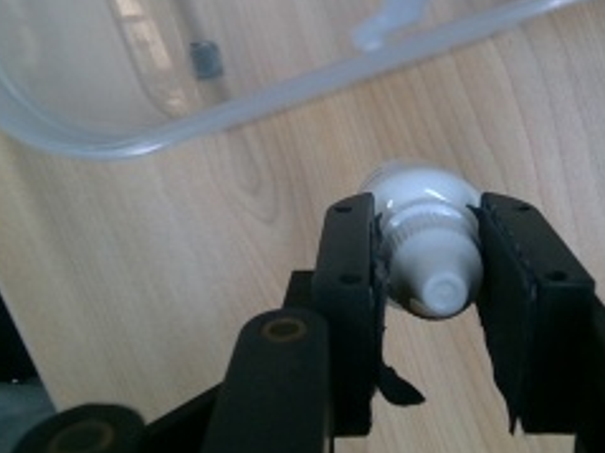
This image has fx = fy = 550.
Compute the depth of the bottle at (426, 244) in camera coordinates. ~0.092 m.
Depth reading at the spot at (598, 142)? ~0.222 m.
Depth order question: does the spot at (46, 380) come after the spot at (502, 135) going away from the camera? Yep.
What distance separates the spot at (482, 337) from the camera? ~0.241 m.
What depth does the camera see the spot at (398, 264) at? ~0.093 m.
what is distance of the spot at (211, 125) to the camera ~0.233 m.
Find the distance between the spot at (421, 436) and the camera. ~0.252 m.
